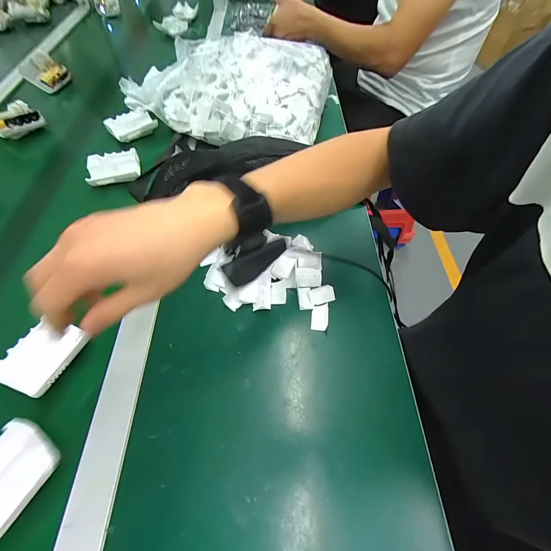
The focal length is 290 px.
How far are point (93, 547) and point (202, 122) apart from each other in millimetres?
578

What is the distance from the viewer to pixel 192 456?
27.6cm

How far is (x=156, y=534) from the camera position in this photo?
0.794 feet

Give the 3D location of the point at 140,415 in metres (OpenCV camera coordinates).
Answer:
(-0.139, 0.147, 0.299)

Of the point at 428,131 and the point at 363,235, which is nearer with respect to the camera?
the point at 428,131

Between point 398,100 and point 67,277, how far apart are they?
929mm

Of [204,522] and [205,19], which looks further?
[205,19]

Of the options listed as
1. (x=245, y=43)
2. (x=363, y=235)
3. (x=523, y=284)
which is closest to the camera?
(x=523, y=284)

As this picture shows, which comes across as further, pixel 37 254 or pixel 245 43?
pixel 245 43

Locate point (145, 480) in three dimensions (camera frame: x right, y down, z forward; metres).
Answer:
(-0.122, 0.195, 0.266)

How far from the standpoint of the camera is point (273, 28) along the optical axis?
2.530 ft

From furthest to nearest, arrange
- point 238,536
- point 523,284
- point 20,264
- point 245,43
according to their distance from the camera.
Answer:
point 245,43, point 20,264, point 238,536, point 523,284

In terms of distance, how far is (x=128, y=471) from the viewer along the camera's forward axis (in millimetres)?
272

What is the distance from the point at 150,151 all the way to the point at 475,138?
0.60 meters

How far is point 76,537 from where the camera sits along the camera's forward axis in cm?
24.6

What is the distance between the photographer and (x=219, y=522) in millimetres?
244

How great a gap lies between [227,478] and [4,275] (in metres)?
0.47

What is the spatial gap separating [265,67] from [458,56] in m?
0.53

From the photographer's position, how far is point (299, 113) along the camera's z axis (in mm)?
504

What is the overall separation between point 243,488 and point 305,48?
2.443 feet

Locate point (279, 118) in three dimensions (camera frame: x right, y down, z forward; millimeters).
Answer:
(9, -264, 508)

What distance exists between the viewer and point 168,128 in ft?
1.90

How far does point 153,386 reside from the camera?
31.5cm
